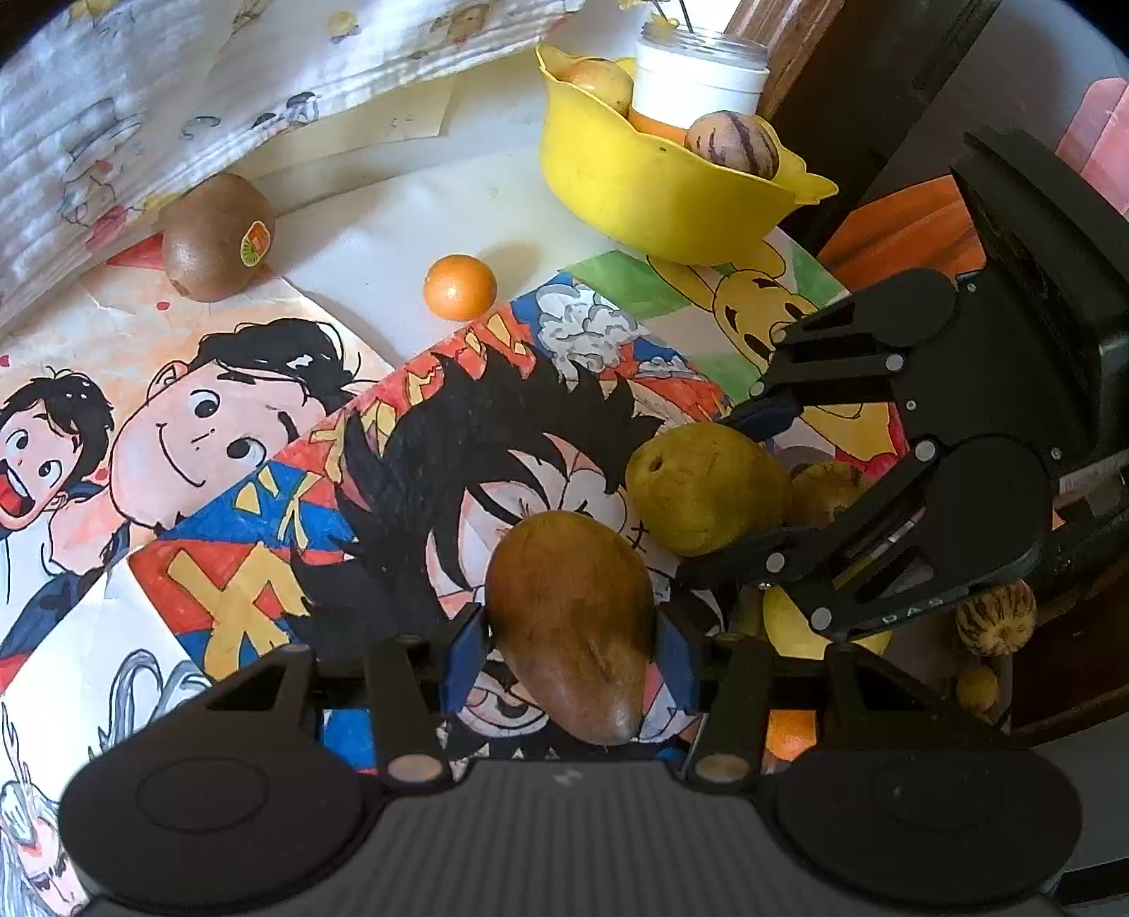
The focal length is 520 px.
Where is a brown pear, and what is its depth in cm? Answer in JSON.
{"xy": [571, 621], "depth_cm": 13.5}
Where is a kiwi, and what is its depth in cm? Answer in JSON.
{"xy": [214, 235], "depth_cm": 17.1}
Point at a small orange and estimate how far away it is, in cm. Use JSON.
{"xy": [459, 285], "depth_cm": 22.3}
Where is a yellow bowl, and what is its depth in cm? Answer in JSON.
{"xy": [635, 190], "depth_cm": 26.3}
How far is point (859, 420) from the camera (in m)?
0.326
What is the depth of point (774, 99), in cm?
33.4
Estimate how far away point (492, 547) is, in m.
0.190
